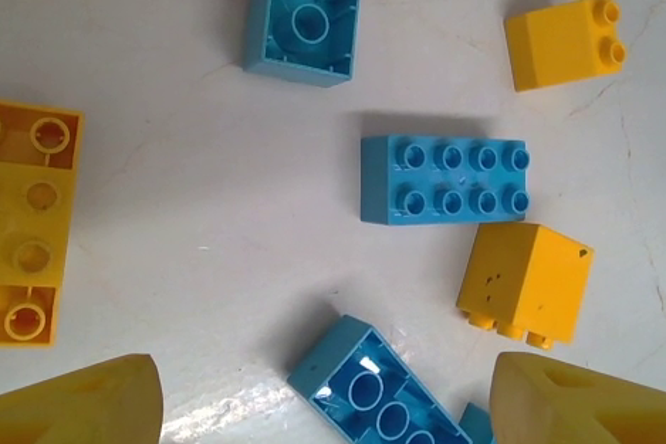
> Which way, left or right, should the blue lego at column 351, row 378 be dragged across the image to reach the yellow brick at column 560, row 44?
right
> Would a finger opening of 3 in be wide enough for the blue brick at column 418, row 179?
yep
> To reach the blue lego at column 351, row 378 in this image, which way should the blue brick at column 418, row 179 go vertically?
down
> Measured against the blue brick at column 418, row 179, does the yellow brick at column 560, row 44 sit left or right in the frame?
right
